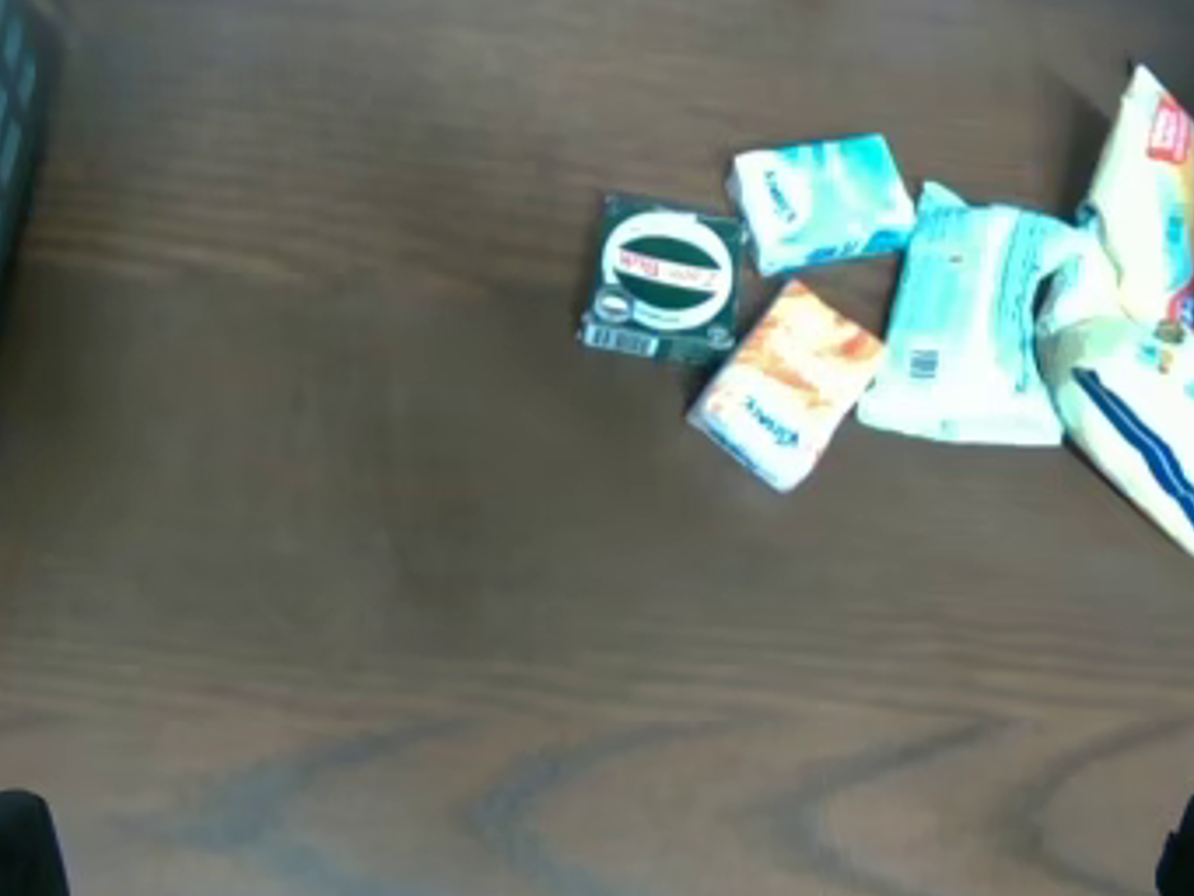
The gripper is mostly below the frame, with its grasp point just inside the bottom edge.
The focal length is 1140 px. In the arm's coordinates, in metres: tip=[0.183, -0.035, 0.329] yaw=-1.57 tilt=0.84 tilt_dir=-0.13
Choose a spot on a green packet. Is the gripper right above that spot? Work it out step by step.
Green packet: at (660, 309)
Spot straight below the gripper: (459, 889)
Offset right in the image ≈ 0.069 m
Offset up in the image ≈ 0.227 m
Image right, in the arm's axes = (cos(yaw), sin(yaw)) = (cos(-1.57), sin(-1.57)) = (0.001, -1.000)
Image up, in the arm's axes = (-sin(yaw), cos(yaw)) = (1.000, 0.001)
Move = offset right · image right + offset up · image up = 0.069 · (0.001, -1.000) + 0.227 · (1.000, 0.001) = (0.227, -0.069) m
Goal = tip + move = (0.183, -0.035) + (0.227, -0.069) = (0.410, -0.104) m
Distance to move = √(0.227² + (-0.069)²) = 0.237 m
Lined up (within 0.02 m)? 0.237 ≥ 0.02, so no
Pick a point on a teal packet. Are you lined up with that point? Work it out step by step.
Teal packet: at (824, 204)
Spot straight below the gripper: (459, 889)
Offset right in the image ≈ 0.141 m
Offset up in the image ≈ 0.280 m
Image right, in the arm's axes = (cos(yaw), sin(yaw)) = (cos(-1.57), sin(-1.57)) = (0.001, -1.000)
Image up, in the arm's axes = (-sin(yaw), cos(yaw)) = (1.000, 0.001)
Move = offset right · image right + offset up · image up = 0.141 · (0.001, -1.000) + 0.280 · (1.000, 0.001) = (0.280, -0.141) m
Goal = tip + move = (0.183, -0.035) + (0.280, -0.141) = (0.463, -0.176) m
Distance to move = √(0.280² + (-0.141)²) = 0.313 m
Lined up (within 0.02 m)? 0.313 ≥ 0.02, so no
